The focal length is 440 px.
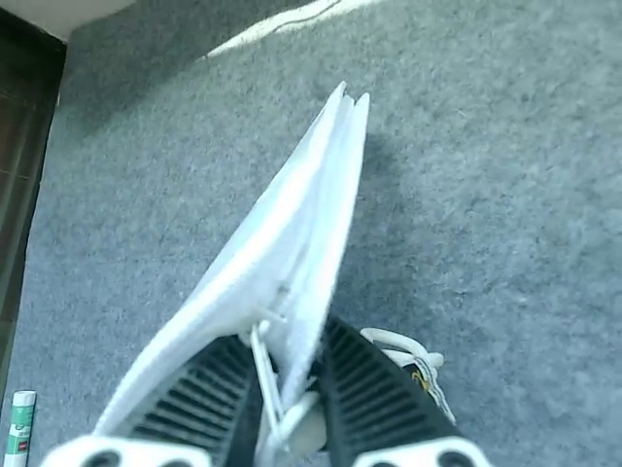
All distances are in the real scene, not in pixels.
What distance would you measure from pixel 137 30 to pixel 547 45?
1.410 ft

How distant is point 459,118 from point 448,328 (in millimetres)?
119

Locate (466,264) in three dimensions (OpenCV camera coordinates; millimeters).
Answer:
(77, 16, 233)

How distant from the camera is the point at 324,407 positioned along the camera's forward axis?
102mm

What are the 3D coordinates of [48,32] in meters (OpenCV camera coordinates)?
(-0.352, -0.259, 0.562)

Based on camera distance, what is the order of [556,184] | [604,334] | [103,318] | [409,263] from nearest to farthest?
1. [604,334]
2. [556,184]
3. [409,263]
4. [103,318]

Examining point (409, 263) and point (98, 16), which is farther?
point (98, 16)

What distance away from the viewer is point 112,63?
19.82 inches

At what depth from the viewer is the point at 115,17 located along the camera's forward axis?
521mm

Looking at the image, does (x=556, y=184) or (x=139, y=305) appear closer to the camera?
(x=556, y=184)

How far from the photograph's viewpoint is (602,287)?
0.197 meters

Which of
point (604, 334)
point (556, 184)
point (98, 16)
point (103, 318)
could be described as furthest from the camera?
point (98, 16)

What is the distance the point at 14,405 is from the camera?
18.26 inches

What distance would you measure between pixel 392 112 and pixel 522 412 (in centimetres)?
18.4

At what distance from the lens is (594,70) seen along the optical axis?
0.217 meters

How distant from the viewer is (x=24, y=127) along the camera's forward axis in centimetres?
56.1

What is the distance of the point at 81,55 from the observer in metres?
0.555

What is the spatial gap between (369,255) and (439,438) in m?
0.189

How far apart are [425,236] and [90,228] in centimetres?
37.0

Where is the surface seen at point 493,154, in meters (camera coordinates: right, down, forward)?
(0.093, -0.043, 0.237)

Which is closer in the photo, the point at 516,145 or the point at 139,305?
the point at 516,145

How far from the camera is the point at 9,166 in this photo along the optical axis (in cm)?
55.0
